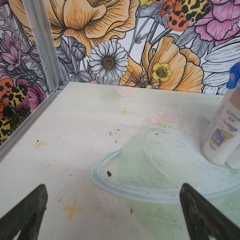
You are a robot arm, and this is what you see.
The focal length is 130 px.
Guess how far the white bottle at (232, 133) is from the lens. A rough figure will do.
8in

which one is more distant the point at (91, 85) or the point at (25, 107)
the point at (91, 85)

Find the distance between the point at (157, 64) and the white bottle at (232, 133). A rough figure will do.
11in

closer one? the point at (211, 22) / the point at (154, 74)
the point at (211, 22)

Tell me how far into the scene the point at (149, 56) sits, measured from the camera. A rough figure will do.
16in

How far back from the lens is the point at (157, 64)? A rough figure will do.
16in

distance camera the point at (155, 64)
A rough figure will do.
16in

